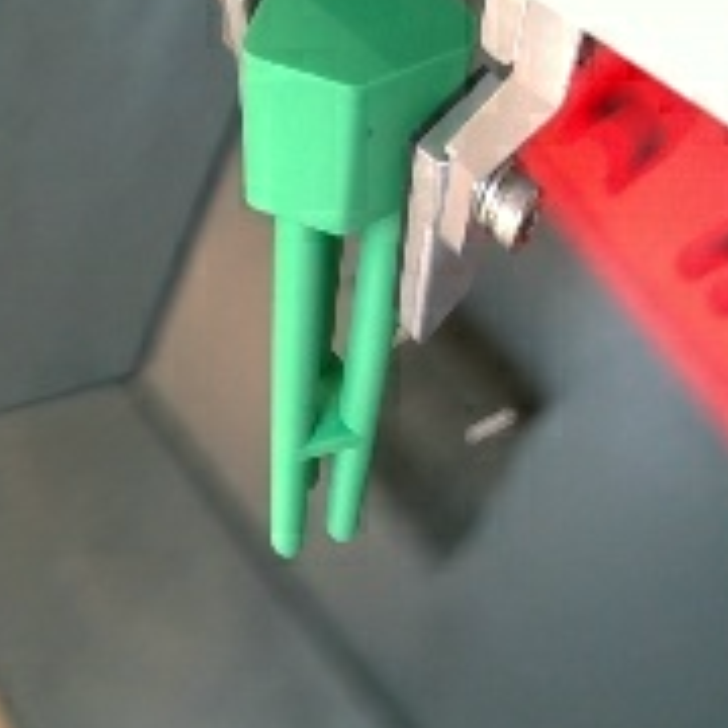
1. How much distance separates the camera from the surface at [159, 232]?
51.8 cm
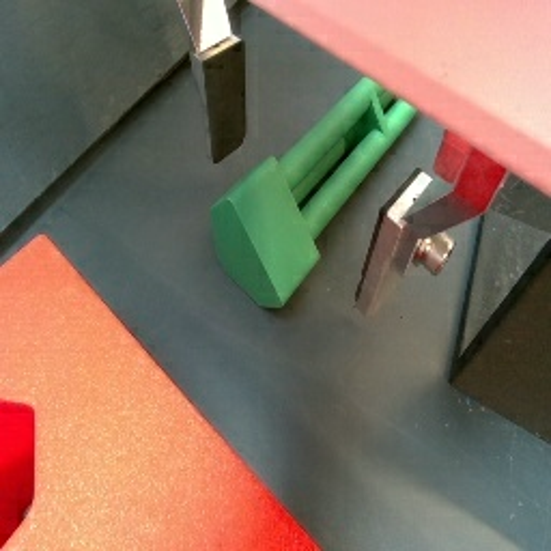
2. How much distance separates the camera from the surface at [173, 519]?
7.3 cm
